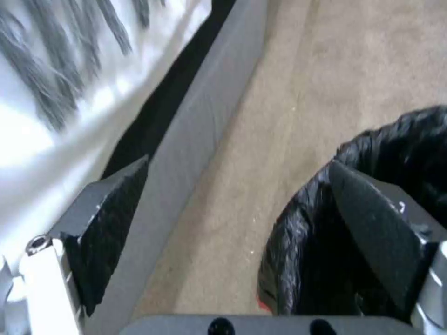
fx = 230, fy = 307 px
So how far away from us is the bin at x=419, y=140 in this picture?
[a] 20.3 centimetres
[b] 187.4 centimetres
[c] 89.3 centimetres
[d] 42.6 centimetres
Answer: a
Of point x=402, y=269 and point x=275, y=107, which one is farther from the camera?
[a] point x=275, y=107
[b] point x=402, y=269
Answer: a
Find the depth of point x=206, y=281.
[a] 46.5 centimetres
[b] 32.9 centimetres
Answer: a
